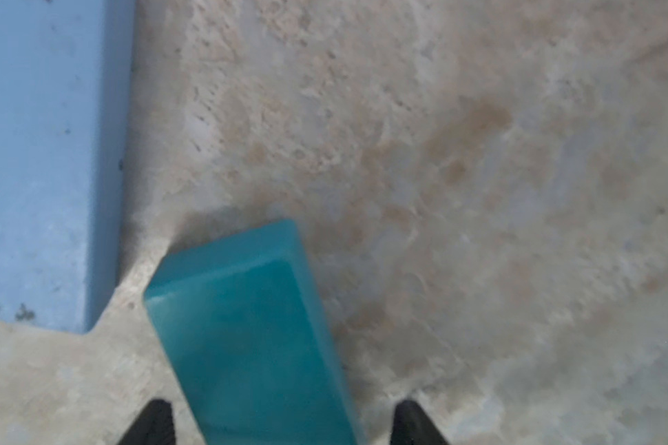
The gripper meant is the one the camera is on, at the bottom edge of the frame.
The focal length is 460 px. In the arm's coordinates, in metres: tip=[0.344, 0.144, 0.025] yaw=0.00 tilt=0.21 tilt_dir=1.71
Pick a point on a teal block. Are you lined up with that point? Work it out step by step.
Teal block: at (249, 321)
Going straight down, the gripper lands at: (290, 427)
Offset right in the image: about -0.007 m
Offset up in the image: about 0.026 m
Image right, in the arm's axes = (cos(yaw), sin(yaw)) = (cos(0.00), sin(0.00)) = (1.000, 0.000)
Image up, in the arm's axes = (-sin(yaw), cos(yaw)) = (0.000, 1.000)
Move = offset right * image right + offset up * image up = -0.007 * (1.000, 0.000) + 0.026 * (0.000, 1.000) = (-0.007, 0.026) m
New position = tip + move = (0.344, 0.144) + (-0.007, 0.026) = (0.337, 0.170) m
Distance to move = sqrt((-0.007)^2 + 0.026^2) = 0.027 m
Lined up (within 0.02 m)? 0.027 >= 0.02, so no
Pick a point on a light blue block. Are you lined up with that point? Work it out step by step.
Light blue block: at (19, 136)
Going straight down, the gripper lands at: (290, 427)
Offset right in the image: about -0.046 m
Offset up in the image: about 0.057 m
Image right, in the arm's axes = (cos(yaw), sin(yaw)) = (cos(0.00), sin(0.00)) = (1.000, 0.000)
Image up, in the arm's axes = (-sin(yaw), cos(yaw)) = (0.000, 1.000)
Move = offset right * image right + offset up * image up = -0.046 * (1.000, 0.000) + 0.057 * (0.000, 1.000) = (-0.046, 0.057) m
New position = tip + move = (0.344, 0.144) + (-0.046, 0.057) = (0.298, 0.201) m
Distance to move = sqrt((-0.046)^2 + 0.057^2) = 0.073 m
Lined up (within 0.02 m)? 0.073 >= 0.02, so no
